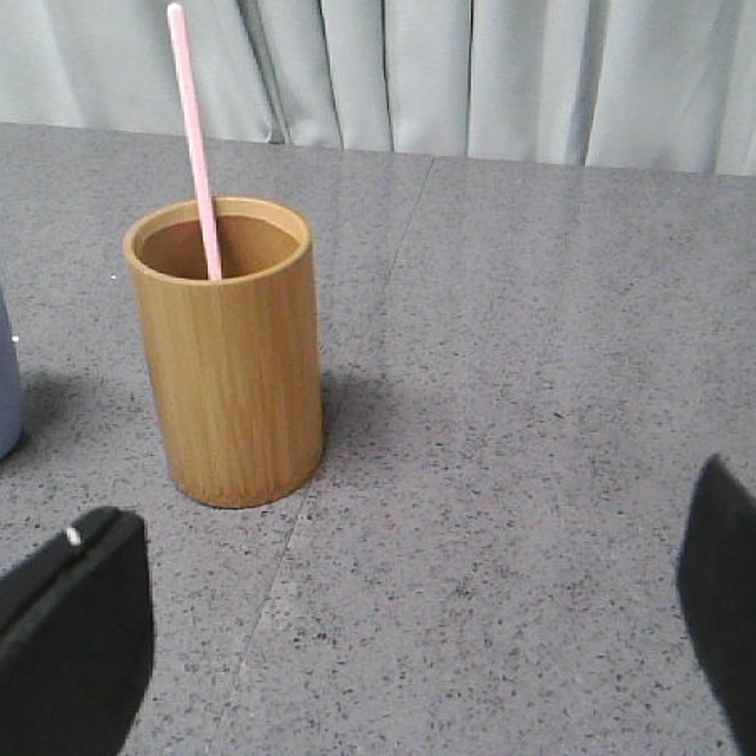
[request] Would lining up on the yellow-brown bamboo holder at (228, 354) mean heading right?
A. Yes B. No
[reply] B
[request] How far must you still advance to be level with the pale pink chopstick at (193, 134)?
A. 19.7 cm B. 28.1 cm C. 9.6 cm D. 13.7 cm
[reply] B
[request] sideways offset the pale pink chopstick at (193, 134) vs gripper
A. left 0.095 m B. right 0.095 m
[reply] A
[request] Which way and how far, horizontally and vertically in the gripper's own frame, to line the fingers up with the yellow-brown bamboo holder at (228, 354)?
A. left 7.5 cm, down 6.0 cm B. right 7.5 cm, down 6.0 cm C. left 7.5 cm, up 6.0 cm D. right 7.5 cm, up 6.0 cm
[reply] A
